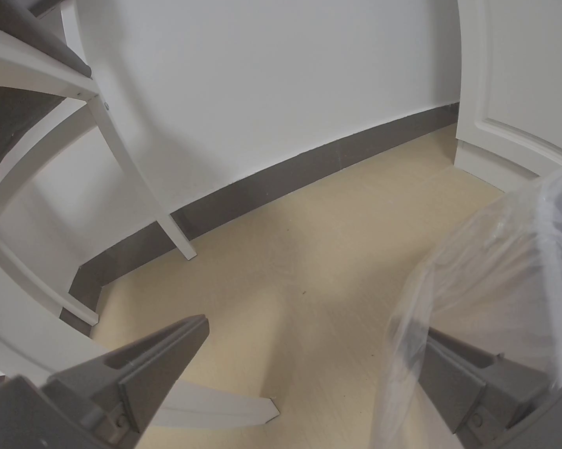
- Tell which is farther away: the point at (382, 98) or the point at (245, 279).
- The point at (382, 98).
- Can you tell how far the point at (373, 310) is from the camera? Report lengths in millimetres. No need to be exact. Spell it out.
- Two hundred sixty-seven millimetres.
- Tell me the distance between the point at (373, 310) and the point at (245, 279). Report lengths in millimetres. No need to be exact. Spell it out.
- Two hundred thirty-two millimetres.
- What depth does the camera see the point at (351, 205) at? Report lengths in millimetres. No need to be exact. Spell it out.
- Four hundred forty-five millimetres.
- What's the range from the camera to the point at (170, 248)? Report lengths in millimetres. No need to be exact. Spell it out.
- Five hundred seven millimetres.
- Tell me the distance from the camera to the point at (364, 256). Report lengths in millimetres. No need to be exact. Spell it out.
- Three hundred thirty-nine millimetres.
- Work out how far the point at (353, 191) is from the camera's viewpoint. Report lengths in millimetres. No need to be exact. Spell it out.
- Four hundred seventy-nine millimetres.
